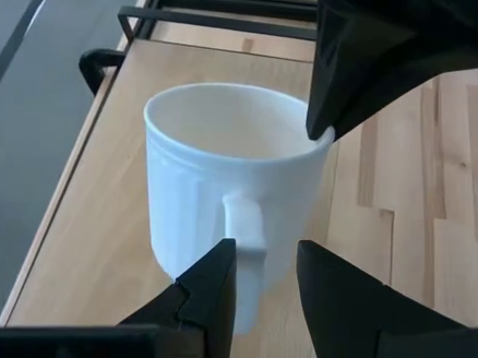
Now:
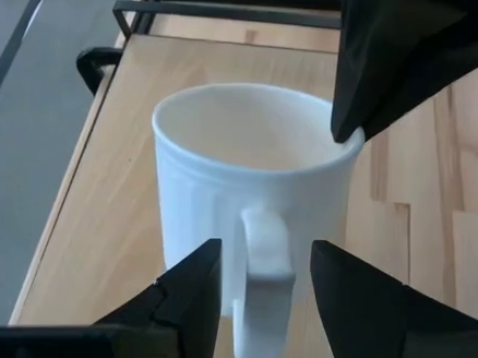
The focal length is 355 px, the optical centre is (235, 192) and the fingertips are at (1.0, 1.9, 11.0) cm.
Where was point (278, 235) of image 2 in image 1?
[253, 218]
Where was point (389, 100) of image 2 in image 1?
[355, 103]
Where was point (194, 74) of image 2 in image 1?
[192, 77]
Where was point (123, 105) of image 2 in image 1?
[124, 105]
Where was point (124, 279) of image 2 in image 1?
[117, 271]
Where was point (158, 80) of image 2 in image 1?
[158, 81]
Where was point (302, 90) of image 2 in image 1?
[286, 92]
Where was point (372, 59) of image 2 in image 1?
[341, 67]
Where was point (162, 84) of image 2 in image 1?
[161, 86]
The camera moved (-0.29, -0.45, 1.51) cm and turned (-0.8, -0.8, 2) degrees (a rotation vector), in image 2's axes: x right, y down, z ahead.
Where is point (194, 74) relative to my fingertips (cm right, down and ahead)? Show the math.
In image 1: (192, 77)
Lens distortion: small
With the camera's turn undone = (192, 77) rotated by (0.8, 0.8, -2) degrees = (193, 73)
Parallax in x = 193 - 194 = -1 px, too small to triangulate
Depth by eye ≈ 29.5 cm
Right of the camera = (x - centre x) · depth / focal length = (194 - 235) · 29.5 / 355 = -3.4 cm
Down from the camera = (y - centre y) · depth / focal length = (74 - 192) · 29.5 / 355 = -9.8 cm
From the fingertips = (right, down, depth) - fingertips = (-3.4, -9.8, 29.5) - (1.0, 1.9, 11.0) = (-4.4, -11.7, 18.5) cm
If I closed now, would that point be between the fingertips? no
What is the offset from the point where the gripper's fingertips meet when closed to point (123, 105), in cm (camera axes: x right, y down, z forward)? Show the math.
In image 1: (124, 105)
Lens distortion: small
With the camera's turn undone = (124, 105) rotated by (0.8, 0.8, -2) degrees = (126, 104)
Parallax in x = 126 - 123 = 3 px, too small to triangulate
Depth by eye ≈ 28.8 cm
Right of the camera = (x - centre x) · depth / focal length = (123 - 235) · 28.8 / 355 = -9.1 cm
Down from the camera = (y - centre y) · depth / focal length = (105 - 192) · 28.8 / 355 = -7.1 cm
From the fingertips = (right, down, depth) - fingertips = (-9.1, -7.1, 28.8) - (1.0, 1.9, 11.0) = (-10.1, -9.0, 17.8) cm
If I closed now, would that point be between the fingertips? no
